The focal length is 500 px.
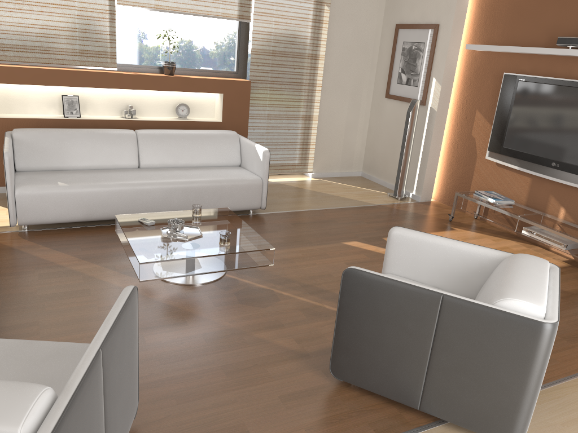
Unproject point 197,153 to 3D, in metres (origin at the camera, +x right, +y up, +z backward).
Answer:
(-0.92, 0.64, -5.06)

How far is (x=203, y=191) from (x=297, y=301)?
170 centimetres

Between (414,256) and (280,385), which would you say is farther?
(414,256)

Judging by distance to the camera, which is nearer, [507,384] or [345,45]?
[507,384]

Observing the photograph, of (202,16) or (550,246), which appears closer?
(550,246)

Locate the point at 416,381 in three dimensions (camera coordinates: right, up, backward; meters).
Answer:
(0.58, -0.76, -2.29)

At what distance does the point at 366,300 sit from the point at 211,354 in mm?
928

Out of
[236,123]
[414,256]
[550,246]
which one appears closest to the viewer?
[414,256]

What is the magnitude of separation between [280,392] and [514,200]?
369 cm

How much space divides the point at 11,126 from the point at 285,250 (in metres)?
2.92

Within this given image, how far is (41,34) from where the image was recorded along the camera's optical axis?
15.4 ft

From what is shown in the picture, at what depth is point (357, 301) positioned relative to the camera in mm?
2340

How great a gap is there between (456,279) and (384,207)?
2.83 m

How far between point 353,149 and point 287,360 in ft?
14.8

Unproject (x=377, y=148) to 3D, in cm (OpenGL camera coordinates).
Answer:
(118, 90, -663)

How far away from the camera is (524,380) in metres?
2.06

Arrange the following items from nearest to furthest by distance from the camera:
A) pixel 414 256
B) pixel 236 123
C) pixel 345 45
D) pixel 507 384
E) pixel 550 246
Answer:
pixel 507 384
pixel 414 256
pixel 550 246
pixel 236 123
pixel 345 45

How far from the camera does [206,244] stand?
335 cm

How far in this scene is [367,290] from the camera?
90.6 inches

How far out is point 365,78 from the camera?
257 inches

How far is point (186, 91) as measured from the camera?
5.42 metres

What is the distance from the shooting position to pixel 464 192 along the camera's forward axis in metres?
5.20

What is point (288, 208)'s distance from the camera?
5265 mm
